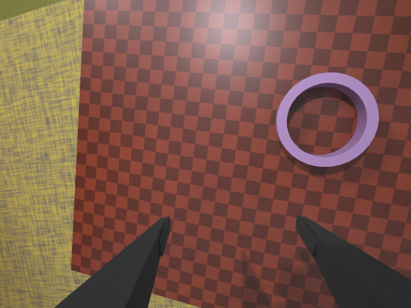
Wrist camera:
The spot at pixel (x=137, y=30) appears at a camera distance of 0.306 metres.
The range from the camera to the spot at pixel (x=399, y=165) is 0.255 metres.
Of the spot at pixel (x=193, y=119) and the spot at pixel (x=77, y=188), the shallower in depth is the spot at pixel (x=193, y=119).
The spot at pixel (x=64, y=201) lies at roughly 0.360 metres from the camera.
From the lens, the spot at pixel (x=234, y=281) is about 0.310 metres away.
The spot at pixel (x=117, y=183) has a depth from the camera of 0.335 metres.
